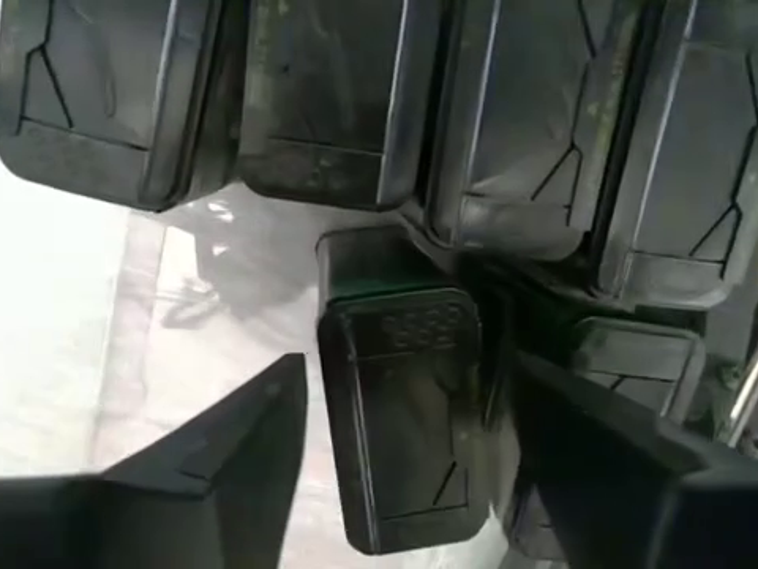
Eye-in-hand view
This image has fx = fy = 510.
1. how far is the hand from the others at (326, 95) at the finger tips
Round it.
6 cm
